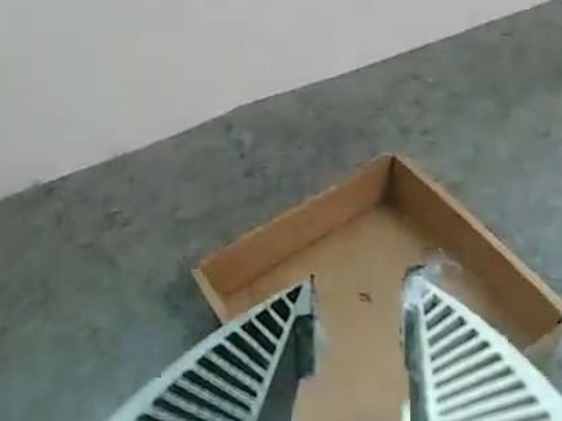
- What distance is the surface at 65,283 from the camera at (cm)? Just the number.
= 42.9
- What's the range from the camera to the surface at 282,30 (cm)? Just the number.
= 47.0
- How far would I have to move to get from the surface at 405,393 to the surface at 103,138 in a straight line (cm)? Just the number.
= 29.7
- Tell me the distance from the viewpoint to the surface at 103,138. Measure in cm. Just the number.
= 48.4
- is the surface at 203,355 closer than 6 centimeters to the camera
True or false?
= False.
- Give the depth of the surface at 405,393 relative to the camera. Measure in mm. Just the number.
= 339
